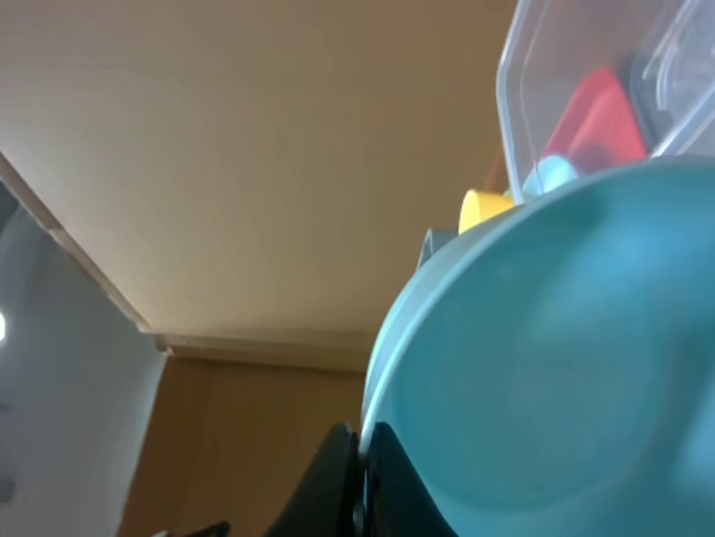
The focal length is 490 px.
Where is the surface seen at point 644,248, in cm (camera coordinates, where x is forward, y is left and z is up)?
(11.8, -7.1, 0.5)

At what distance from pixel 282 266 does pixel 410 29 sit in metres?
0.602

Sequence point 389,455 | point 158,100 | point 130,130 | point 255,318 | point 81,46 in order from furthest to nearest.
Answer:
point 255,318 → point 130,130 → point 158,100 → point 81,46 → point 389,455

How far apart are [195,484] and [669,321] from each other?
4.795ft

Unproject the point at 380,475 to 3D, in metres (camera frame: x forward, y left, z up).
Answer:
(0.071, -0.003, -0.030)

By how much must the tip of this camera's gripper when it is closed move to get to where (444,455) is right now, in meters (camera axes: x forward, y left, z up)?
(0.036, -0.023, -0.016)

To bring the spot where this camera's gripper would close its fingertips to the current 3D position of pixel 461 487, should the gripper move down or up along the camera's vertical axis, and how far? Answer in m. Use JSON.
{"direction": "down", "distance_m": 0.027}

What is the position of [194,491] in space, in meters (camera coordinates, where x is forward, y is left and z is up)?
(1.346, 0.454, -0.621)

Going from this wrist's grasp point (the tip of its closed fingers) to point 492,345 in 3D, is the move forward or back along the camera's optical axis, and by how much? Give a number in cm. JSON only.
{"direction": "forward", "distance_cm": 3.1}

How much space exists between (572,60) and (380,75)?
330mm

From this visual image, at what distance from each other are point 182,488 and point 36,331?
1367 millimetres

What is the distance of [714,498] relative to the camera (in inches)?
5.11

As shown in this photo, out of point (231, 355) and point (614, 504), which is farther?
point (231, 355)

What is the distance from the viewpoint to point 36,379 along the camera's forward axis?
2146 mm

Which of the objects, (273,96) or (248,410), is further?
(248,410)

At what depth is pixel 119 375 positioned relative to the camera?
2.178 metres

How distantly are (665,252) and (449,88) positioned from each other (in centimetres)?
55.6

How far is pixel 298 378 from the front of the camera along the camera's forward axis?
59.09 inches

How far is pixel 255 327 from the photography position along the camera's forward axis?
4.434 feet

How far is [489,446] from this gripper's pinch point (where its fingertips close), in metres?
0.056

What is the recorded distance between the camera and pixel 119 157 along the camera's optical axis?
0.769m

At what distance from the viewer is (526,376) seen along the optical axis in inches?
5.18

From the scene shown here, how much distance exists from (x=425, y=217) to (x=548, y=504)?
0.748 metres

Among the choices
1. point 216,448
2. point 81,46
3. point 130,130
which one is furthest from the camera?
point 216,448

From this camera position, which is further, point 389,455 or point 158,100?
point 158,100

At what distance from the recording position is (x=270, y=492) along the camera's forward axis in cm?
135.3

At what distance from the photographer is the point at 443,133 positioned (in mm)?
693
